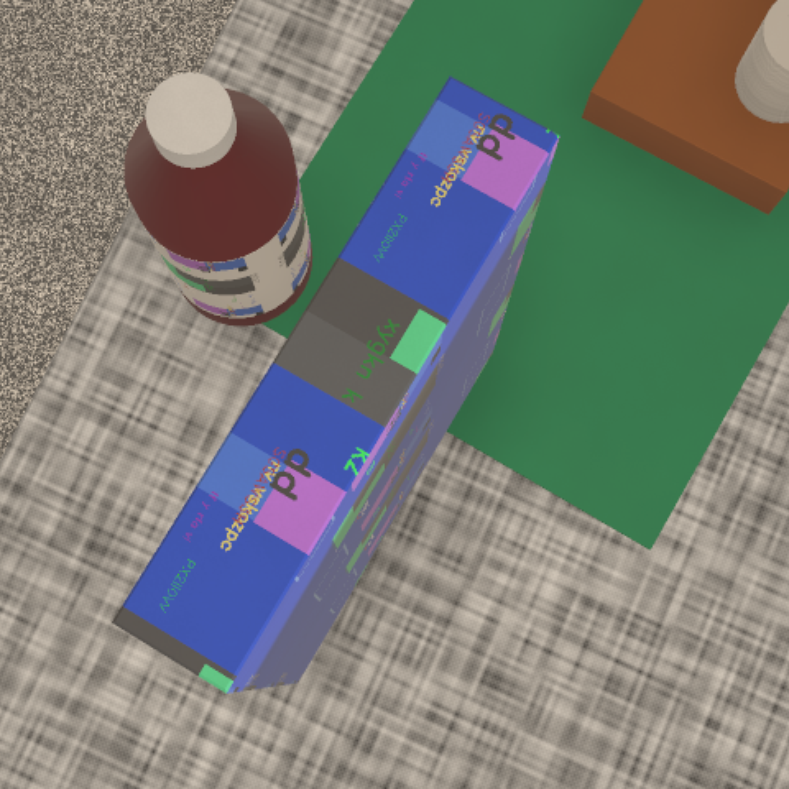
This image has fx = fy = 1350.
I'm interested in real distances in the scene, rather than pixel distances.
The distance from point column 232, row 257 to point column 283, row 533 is 20 centimeters.
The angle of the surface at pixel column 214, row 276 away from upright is 0 degrees.
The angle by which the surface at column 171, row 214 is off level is 60 degrees.
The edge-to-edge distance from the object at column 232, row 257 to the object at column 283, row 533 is 6 centimeters.
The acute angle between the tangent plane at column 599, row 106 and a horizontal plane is 89 degrees.
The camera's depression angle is 79 degrees.
